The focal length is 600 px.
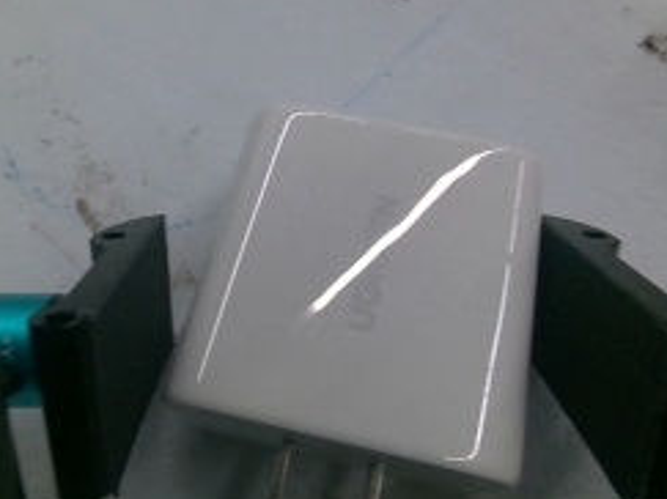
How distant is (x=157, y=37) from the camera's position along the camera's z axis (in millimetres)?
132

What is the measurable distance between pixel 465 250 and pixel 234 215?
0.111ft

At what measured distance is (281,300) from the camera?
0.273ft

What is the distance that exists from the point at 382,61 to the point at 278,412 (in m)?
0.085

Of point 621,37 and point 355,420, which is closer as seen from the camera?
point 355,420

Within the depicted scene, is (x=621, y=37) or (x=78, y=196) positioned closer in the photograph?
(x=78, y=196)

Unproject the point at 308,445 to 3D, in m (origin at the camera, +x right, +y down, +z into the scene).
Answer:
(-0.003, 0.026, 0.079)

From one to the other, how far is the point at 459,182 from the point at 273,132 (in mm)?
30

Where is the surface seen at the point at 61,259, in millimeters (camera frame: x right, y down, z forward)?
(-51, 2, 109)

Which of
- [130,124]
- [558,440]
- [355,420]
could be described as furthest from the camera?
[130,124]

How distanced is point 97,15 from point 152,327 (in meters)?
0.087

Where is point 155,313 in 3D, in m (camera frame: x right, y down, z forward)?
(-0.026, 0.010, 0.086)

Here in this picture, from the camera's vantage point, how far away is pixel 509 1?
14.1 centimetres

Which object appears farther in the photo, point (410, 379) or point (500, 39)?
point (500, 39)

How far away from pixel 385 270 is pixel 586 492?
0.051 meters

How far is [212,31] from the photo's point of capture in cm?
13.4

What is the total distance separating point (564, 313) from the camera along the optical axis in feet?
0.279

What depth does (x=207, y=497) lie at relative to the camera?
9.4 cm

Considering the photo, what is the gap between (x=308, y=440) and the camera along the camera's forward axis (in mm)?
79

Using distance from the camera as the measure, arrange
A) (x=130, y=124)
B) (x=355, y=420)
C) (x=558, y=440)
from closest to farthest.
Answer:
(x=355, y=420) → (x=558, y=440) → (x=130, y=124)

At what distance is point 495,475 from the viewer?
0.249 ft

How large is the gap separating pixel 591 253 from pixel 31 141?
0.350 feet

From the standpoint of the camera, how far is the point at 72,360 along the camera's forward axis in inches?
2.52
